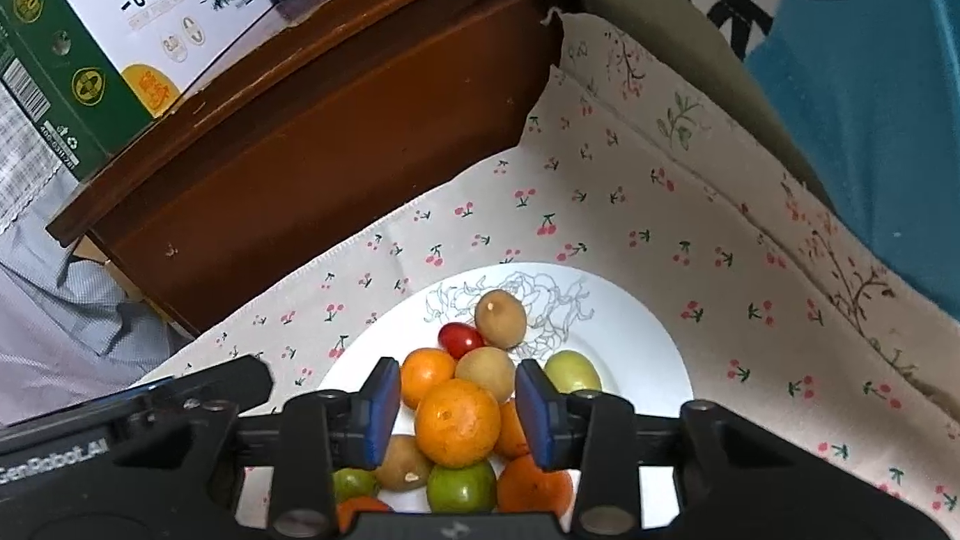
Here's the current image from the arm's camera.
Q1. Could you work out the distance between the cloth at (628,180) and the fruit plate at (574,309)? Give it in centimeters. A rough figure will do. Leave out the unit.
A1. 9

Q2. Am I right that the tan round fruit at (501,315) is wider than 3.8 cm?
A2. no

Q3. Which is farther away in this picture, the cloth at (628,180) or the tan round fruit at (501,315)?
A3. cloth

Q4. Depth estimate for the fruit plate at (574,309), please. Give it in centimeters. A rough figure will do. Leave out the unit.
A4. 25

